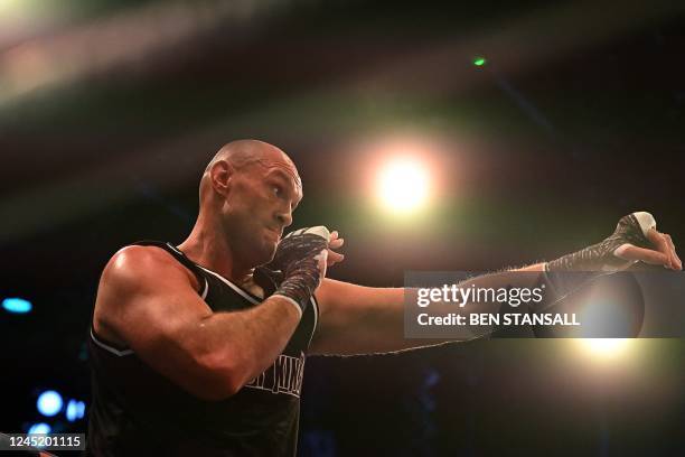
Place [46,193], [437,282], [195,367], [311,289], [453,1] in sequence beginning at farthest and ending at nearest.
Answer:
[46,193], [453,1], [437,282], [311,289], [195,367]

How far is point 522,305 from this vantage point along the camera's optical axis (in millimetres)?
3152

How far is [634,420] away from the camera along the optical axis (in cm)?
558

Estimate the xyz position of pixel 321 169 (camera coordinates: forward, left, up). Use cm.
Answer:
(600, 18, 51)

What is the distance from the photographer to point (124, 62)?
5.11m

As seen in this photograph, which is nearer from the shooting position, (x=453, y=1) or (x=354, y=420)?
(x=453, y=1)

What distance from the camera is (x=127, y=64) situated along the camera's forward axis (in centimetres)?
513

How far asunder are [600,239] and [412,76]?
6.54ft

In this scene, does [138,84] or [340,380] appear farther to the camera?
[340,380]

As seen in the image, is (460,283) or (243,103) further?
(243,103)

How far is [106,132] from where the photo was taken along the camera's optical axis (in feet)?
18.6

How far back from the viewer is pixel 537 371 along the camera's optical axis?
228 inches

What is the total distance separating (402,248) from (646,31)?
2.52 metres

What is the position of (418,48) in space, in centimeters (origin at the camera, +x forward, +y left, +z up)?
(539, -59, 139)

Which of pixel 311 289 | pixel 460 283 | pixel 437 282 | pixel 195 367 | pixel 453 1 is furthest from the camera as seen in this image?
pixel 453 1

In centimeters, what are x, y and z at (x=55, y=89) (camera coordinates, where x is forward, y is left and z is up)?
(526, 217, 105)

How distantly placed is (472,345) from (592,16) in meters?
2.81

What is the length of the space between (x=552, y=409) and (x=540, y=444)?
307 mm

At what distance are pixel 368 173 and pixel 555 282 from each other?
3265 millimetres

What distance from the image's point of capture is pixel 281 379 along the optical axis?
2.30 meters

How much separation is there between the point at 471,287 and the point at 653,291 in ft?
5.55

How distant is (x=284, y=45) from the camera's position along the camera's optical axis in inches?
204

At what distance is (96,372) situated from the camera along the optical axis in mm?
2143
